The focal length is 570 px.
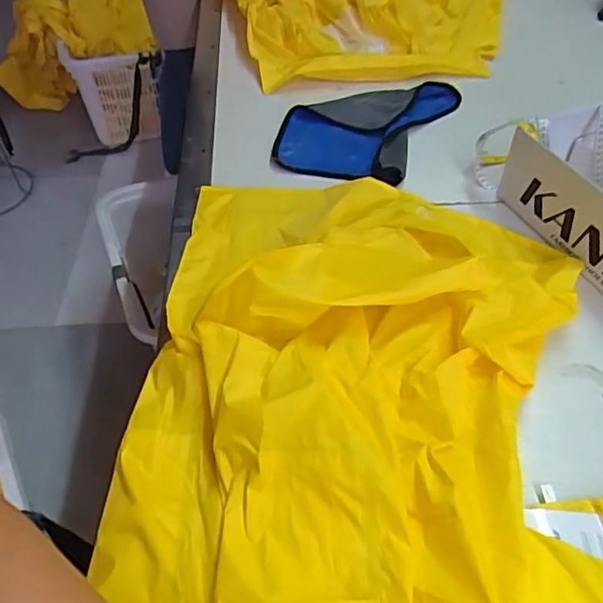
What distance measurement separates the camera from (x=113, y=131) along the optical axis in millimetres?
2574

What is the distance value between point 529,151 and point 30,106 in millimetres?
2445

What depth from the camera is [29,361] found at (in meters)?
1.77

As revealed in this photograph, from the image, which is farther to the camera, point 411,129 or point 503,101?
point 503,101

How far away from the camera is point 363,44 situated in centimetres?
128.3

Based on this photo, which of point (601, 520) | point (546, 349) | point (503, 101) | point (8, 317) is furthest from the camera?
point (8, 317)

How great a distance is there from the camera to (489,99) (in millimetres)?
1171

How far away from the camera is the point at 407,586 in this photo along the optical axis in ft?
1.54

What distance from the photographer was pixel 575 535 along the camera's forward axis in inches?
20.50

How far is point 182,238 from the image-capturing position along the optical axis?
0.83 meters

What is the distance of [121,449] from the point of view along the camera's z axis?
1.910ft

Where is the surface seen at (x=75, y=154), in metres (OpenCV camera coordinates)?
(-0.960, -0.628, 2.462)

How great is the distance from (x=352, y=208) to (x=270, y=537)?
1.637 ft

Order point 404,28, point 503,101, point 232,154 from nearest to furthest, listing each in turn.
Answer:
point 232,154
point 503,101
point 404,28

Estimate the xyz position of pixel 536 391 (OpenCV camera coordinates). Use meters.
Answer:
(0.268, 0.103, 0.639)

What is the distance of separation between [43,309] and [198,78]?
1.33 metres

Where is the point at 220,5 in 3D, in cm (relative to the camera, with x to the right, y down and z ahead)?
(-20.1, -73.6, 141.4)

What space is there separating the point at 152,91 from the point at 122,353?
1.36 meters

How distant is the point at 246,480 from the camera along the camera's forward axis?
1.741ft

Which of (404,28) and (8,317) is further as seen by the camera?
(8,317)

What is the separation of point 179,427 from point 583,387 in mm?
458

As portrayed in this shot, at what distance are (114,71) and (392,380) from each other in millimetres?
2173

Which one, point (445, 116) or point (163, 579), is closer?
point (163, 579)
